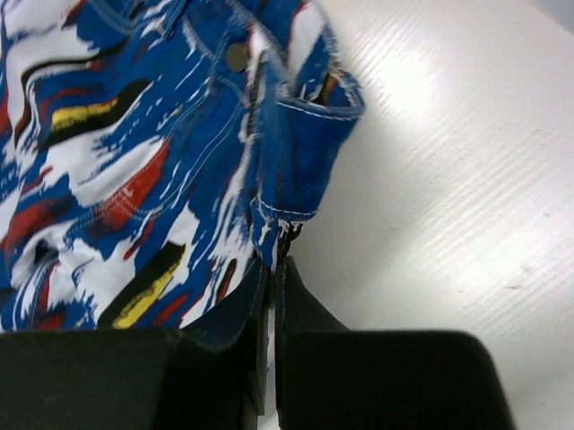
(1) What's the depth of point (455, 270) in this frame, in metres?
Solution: 0.216 metres
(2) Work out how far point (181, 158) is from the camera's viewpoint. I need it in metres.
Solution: 0.256 metres
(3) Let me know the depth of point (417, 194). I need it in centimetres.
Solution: 22.1 centimetres
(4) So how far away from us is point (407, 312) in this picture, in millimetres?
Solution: 227 millimetres
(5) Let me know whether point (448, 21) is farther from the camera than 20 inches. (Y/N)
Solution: N
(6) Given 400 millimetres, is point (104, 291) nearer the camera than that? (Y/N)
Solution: Y
